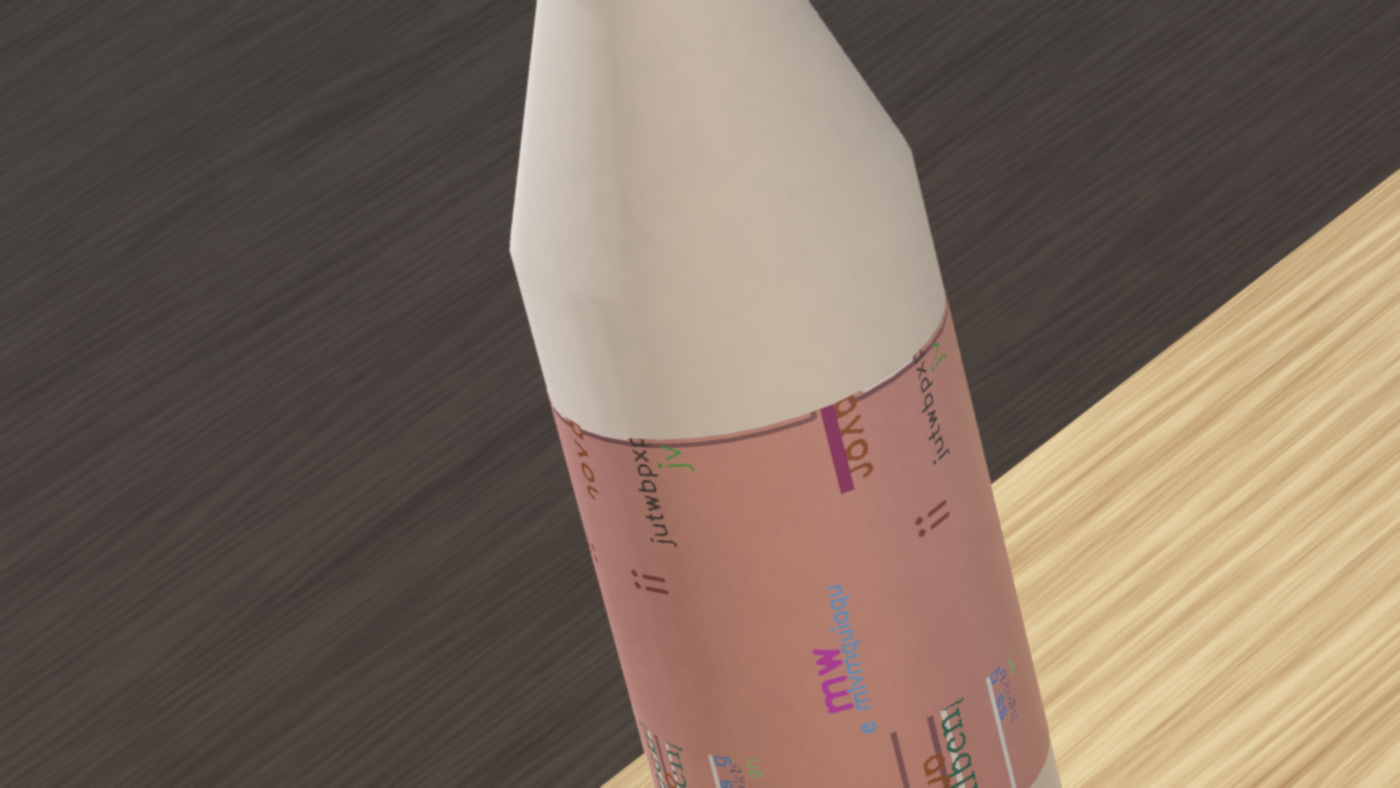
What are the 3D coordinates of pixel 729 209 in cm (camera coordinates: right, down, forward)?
(0.4, -2.6, 88.2)

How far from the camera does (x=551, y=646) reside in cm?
316.4

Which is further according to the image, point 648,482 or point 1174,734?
point 1174,734

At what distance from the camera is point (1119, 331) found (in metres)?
3.337

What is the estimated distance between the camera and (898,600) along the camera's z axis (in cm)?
91.0

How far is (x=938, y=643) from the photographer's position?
0.916 m

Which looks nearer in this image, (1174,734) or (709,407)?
(709,407)

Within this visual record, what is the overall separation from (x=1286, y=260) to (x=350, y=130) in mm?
2684

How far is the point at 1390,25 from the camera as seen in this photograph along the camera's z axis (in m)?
3.612

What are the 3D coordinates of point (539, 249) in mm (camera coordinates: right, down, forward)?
(-23, -21, 897)

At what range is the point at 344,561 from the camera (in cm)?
330.5

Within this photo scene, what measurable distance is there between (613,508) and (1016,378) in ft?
7.910

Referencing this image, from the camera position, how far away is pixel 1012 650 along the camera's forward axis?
931 millimetres

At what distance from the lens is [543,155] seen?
0.894 m

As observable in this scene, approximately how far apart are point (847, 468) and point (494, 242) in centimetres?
273.7

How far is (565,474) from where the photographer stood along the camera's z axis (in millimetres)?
3337

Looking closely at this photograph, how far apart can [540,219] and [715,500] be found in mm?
47

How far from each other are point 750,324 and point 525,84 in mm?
2954

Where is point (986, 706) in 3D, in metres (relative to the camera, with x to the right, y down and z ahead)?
(0.042, 0.046, 0.925)

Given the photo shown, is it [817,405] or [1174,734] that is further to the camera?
[1174,734]

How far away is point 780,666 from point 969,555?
3.3cm
